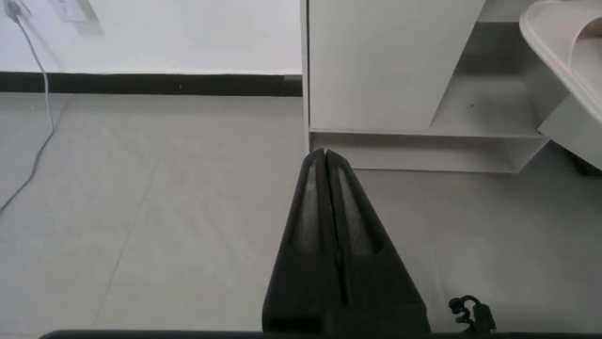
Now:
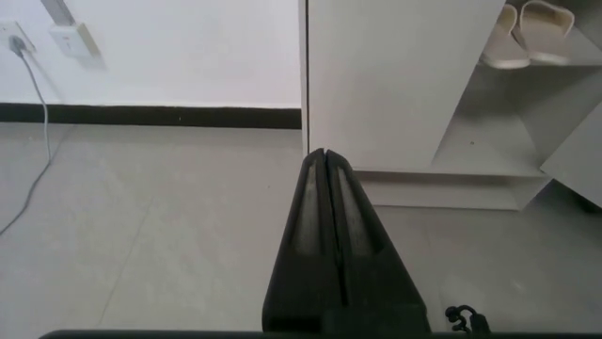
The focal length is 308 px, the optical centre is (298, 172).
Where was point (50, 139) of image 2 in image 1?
[51, 109]
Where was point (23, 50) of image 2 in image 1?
[18, 15]
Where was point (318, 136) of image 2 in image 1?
[319, 97]
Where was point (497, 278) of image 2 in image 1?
[491, 236]
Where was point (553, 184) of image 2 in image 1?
[550, 145]
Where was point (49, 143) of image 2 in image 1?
[51, 113]
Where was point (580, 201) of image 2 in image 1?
[576, 163]
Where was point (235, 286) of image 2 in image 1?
[240, 246]
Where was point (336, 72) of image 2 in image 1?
[336, 30]
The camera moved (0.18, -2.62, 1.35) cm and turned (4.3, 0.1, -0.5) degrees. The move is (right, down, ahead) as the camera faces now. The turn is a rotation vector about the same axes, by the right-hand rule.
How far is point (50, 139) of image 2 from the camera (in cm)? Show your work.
In image 1: (51, 109)
Lens distortion: small
With the camera's turn undone = (51, 109) rotated by (-4.3, -0.1, 0.5) degrees = (54, 131)
Disparity in y = 131 - 139 = -8 px, too small to triangulate
Depth by eye: about 81.5 cm
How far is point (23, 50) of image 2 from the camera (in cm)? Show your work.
In image 1: (18, 15)
Lens distortion: small
With the camera's turn undone = (18, 15) rotated by (-4.3, -0.1, 0.5) degrees = (28, 41)
Disparity in y = 41 - 50 = -9 px, too small to triangulate
Depth by eye: about 69.5 cm
